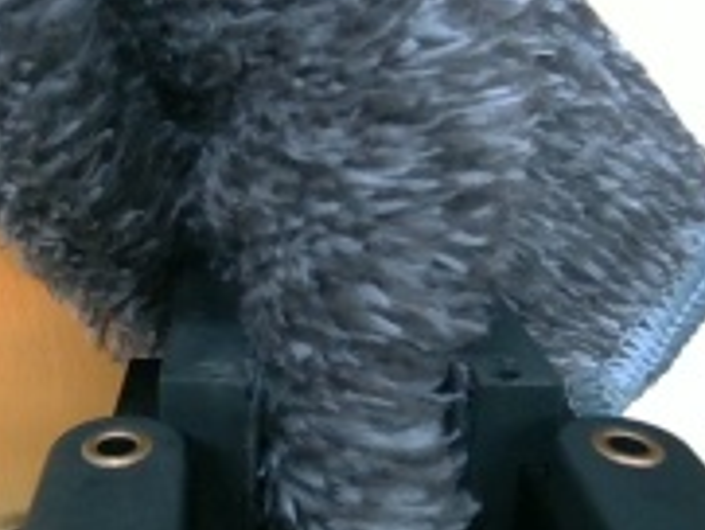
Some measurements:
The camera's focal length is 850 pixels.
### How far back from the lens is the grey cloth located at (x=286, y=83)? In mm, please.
75

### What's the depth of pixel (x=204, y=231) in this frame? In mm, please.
88

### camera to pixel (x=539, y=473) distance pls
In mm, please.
78

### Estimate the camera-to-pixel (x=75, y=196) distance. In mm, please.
80

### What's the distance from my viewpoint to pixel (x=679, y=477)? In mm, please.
71

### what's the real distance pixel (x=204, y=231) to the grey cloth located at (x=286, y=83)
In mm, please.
20

